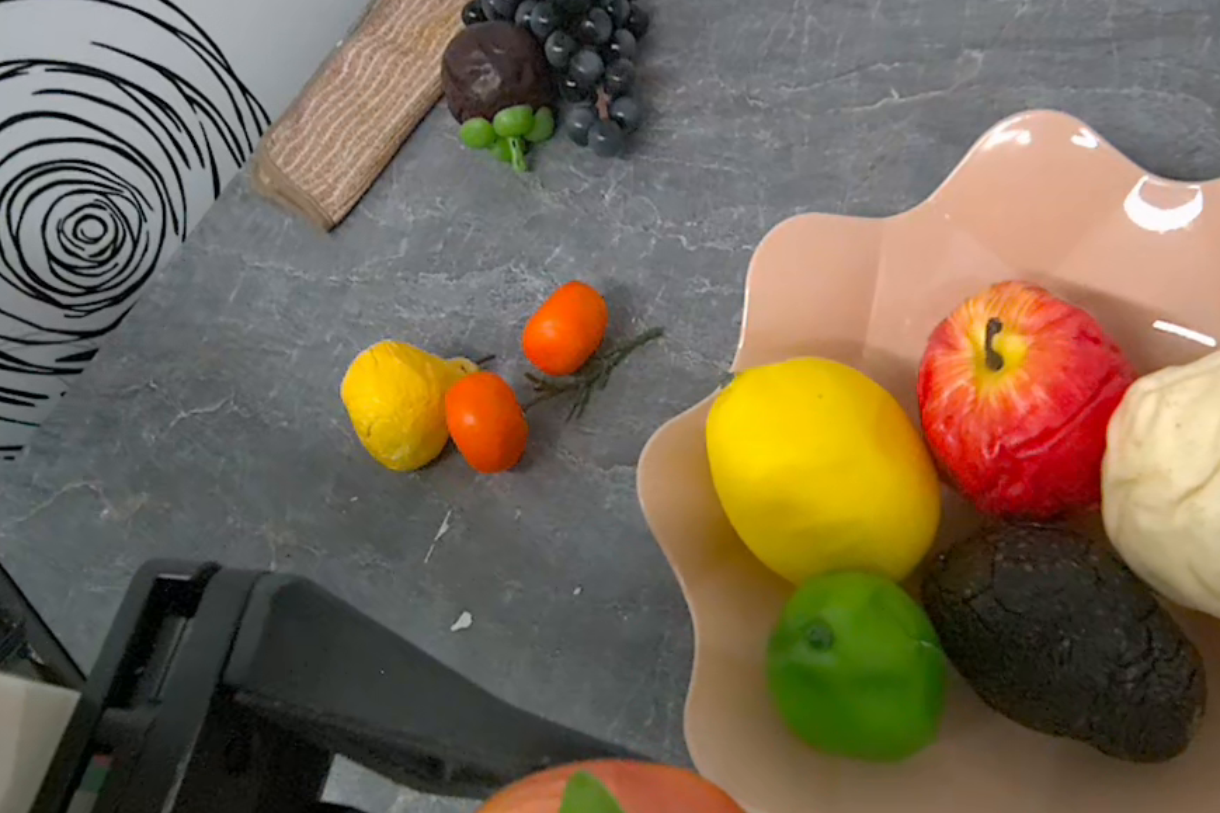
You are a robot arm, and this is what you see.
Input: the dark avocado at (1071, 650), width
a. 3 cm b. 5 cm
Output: b. 5 cm
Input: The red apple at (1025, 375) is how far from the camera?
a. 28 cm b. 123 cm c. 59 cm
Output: a. 28 cm
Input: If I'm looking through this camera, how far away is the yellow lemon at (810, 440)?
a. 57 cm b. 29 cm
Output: b. 29 cm
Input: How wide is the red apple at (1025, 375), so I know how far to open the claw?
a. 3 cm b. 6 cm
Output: b. 6 cm
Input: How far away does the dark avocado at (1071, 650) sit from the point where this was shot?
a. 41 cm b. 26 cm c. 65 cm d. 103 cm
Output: b. 26 cm
